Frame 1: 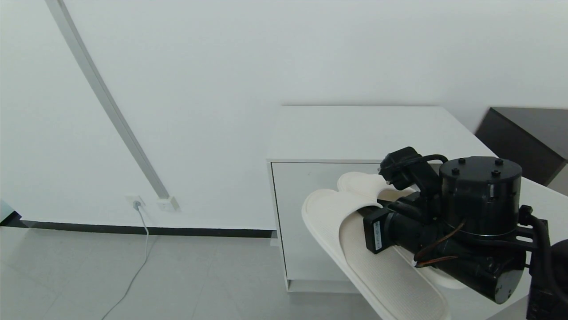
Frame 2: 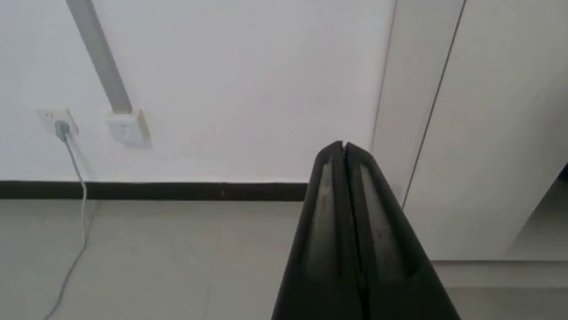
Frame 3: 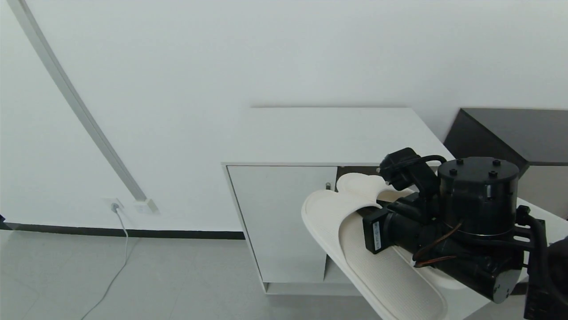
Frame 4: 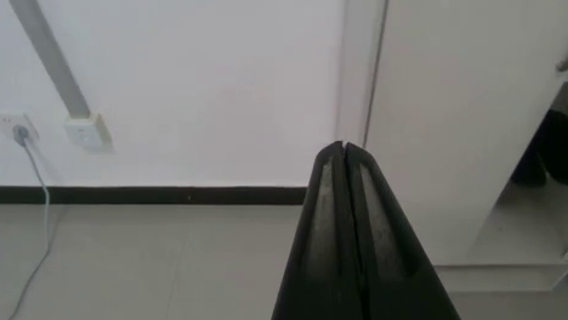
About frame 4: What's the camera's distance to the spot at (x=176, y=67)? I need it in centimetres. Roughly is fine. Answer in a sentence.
The depth at the spot at (x=176, y=67) is 78 cm.
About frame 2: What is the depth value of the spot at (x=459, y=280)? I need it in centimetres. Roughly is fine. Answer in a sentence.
From where the picture was taken, the spot at (x=459, y=280) is about 88 cm away.
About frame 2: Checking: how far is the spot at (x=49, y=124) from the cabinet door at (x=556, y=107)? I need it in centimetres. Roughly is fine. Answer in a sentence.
In the real scene, the spot at (x=49, y=124) and the cabinet door at (x=556, y=107) are separated by 97 cm, point to point.
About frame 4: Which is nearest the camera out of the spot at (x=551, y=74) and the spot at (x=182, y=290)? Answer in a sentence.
Between the spot at (x=551, y=74) and the spot at (x=182, y=290), the one more in the foreground is the spot at (x=551, y=74).
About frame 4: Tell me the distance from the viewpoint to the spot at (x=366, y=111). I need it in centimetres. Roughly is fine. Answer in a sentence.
The spot at (x=366, y=111) has a depth from the camera of 49 cm.
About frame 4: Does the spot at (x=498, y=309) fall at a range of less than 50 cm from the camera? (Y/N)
N
